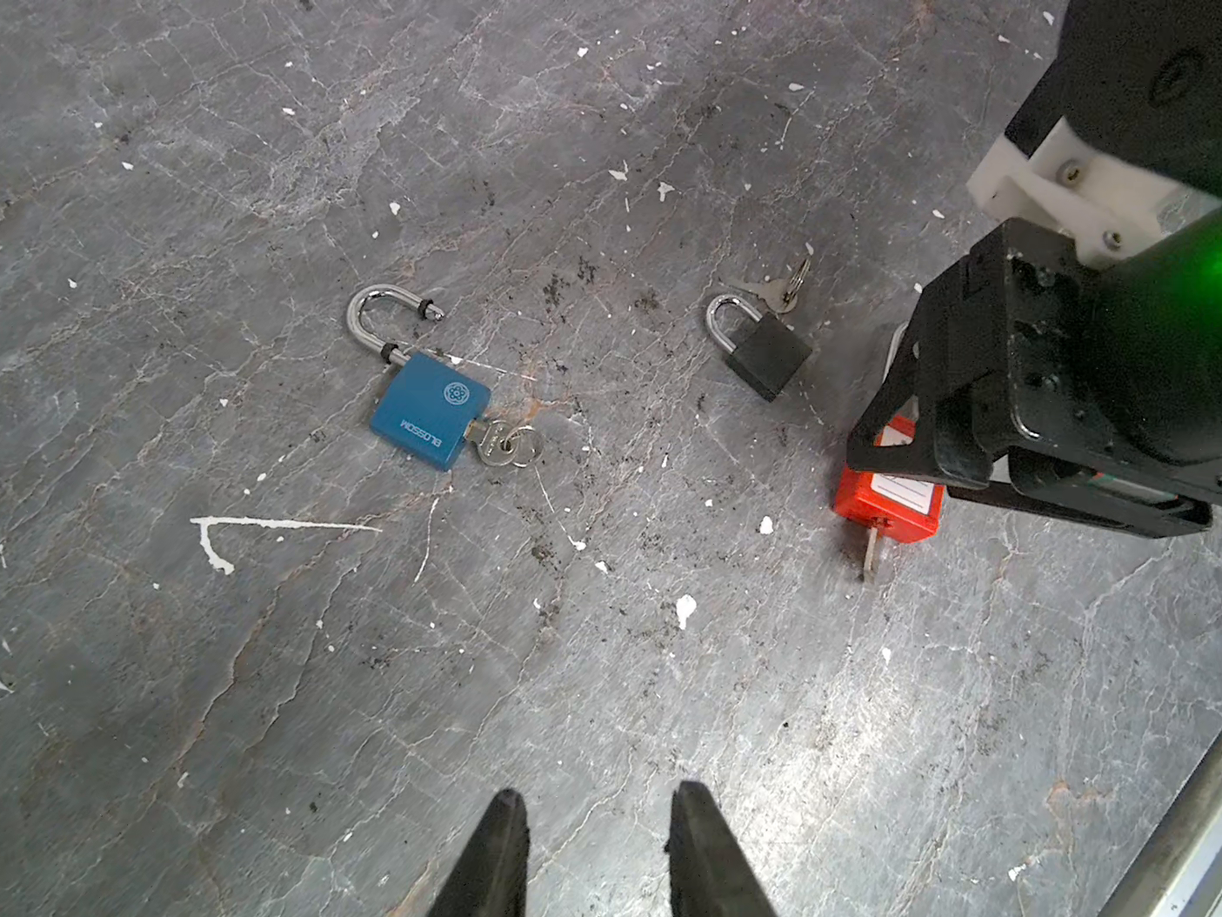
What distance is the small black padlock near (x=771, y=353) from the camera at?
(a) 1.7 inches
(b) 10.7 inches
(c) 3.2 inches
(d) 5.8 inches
(b) 10.7 inches
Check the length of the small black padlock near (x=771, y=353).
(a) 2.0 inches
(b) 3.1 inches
(a) 2.0 inches
